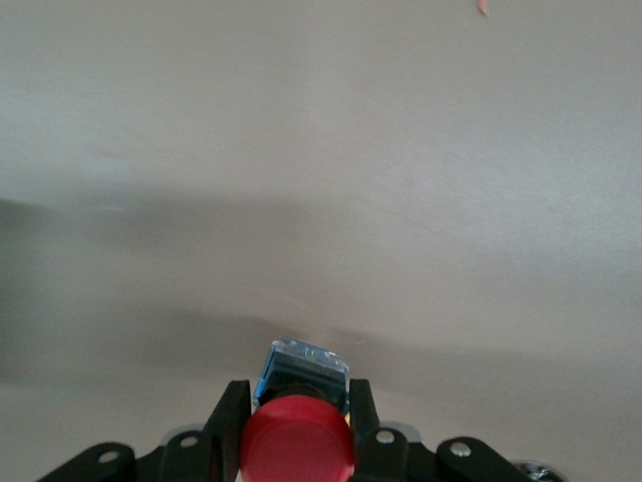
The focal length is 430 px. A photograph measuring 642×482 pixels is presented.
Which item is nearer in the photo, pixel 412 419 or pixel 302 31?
pixel 302 31

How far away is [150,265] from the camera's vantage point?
24.6cm

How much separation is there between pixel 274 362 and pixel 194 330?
0.085 m

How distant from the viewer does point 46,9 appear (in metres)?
0.233

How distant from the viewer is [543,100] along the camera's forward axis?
0.232 meters

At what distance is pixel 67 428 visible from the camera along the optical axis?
25.7 centimetres

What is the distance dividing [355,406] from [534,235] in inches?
6.32

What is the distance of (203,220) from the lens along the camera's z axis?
0.797 feet

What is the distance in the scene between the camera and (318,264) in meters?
0.244

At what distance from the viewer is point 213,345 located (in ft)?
0.821

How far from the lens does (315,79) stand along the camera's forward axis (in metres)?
0.234

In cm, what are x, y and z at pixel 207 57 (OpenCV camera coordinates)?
(-6.2, -10.0, 23.4)

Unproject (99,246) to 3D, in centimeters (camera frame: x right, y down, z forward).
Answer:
(-12.7, 0.3, 24.6)

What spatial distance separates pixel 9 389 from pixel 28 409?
0.64 inches

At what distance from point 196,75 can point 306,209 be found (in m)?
0.095

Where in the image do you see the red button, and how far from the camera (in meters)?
(297, 453), 0.134 meters
